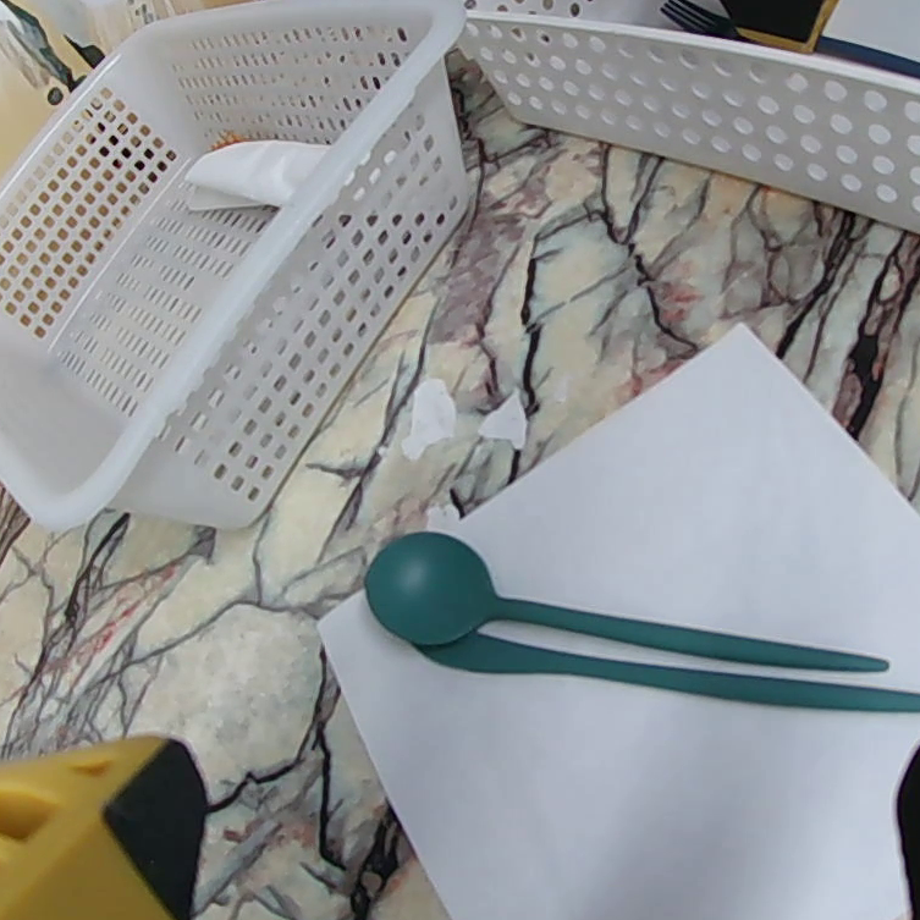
Q: Is the slim teal utensil at <480, 654> less than 9 inches away from the gripper tips or not?
A: Yes
B: No
A: A
Q: If the gripper moves 3.2 inches in the direction it points, is it still short of the white paper napkin at <643, 863>, or not?
A: No
B: Yes
A: A
Q: how much further does the gripper need to advance to be level with the white basket at <127, 350>
A: 28.9 inches
B: 13.8 inches
A: B
Q: For alignment with the white paper napkin at <643, 863>, how much vertical motion in the tool frame does the gripper need?
A: 5.5 inches up
B: 5.5 inches down
A: B
Q: Checking alignment with the white basket at <127, 350>: does the arm go left or right?
A: right
B: left
A: B
Q: How far do I need to slide sideways to line up with the white paper napkin at <643, 863>?
A: 1.4 inches to the left
B: 1.4 inches to the right
A: B
